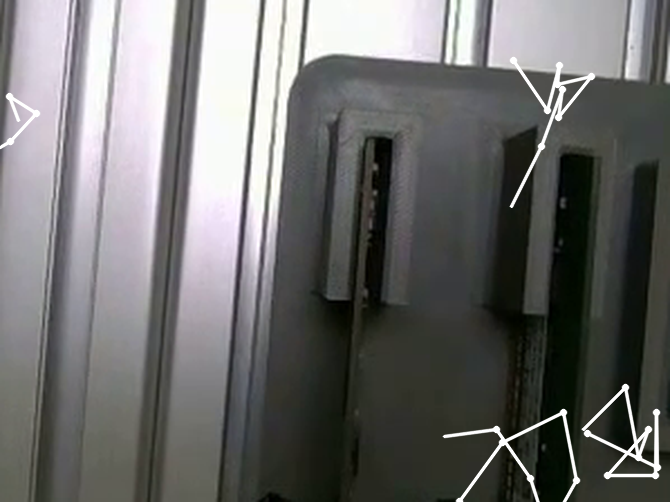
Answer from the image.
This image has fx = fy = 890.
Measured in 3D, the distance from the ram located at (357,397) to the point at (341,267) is 26 mm.
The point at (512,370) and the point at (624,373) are 24 mm apart.
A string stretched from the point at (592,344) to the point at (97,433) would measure 107 mm.
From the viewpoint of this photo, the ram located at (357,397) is 170 mm away.
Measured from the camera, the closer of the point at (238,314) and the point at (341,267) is the point at (341,267).
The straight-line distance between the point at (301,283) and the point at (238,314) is 18 mm.
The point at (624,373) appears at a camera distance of 186 mm.
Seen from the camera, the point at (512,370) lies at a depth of 184 mm.
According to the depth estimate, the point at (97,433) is 187 mm from the camera.
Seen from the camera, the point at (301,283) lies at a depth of 183 mm.
